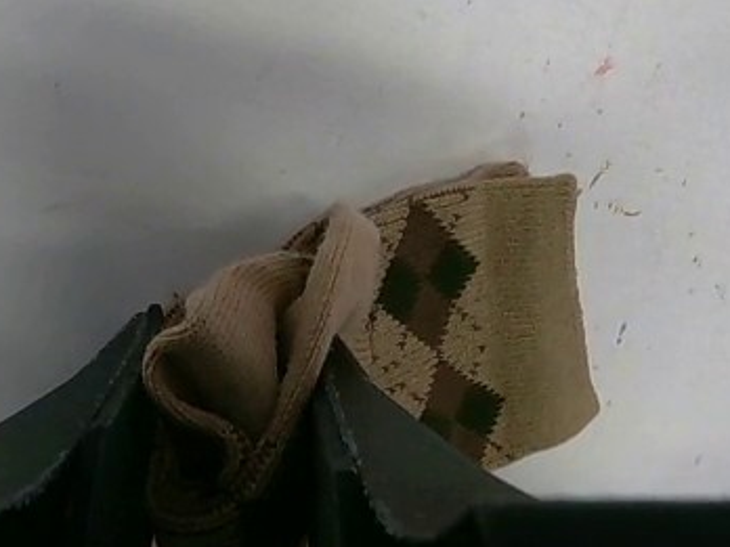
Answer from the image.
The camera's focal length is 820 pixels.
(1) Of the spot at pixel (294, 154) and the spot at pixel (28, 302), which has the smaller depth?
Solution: The spot at pixel (28, 302).
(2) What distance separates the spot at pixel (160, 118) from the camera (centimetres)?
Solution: About 15 centimeters.
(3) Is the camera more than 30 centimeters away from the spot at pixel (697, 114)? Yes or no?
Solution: No.
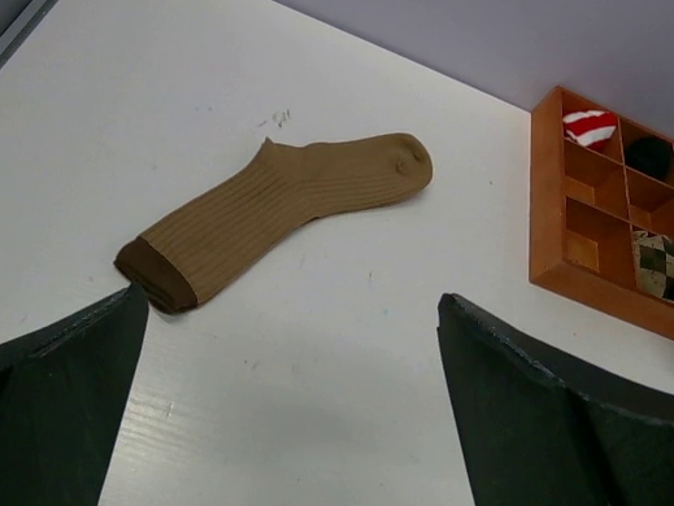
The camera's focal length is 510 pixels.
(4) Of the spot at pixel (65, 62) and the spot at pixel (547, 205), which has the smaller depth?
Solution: The spot at pixel (65, 62).
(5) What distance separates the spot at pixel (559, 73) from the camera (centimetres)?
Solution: About 61 centimeters.
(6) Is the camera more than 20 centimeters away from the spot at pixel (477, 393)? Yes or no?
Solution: No.
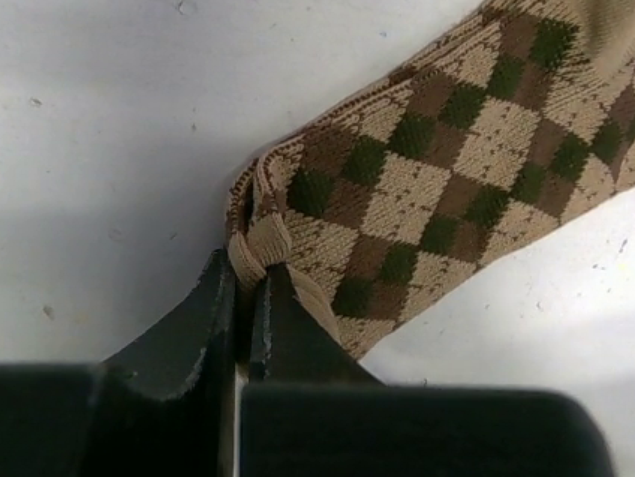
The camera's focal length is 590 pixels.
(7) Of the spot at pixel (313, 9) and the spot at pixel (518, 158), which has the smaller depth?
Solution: The spot at pixel (313, 9).
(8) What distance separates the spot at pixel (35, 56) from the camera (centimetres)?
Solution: About 11 centimeters.
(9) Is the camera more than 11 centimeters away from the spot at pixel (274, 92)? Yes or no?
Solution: Yes.
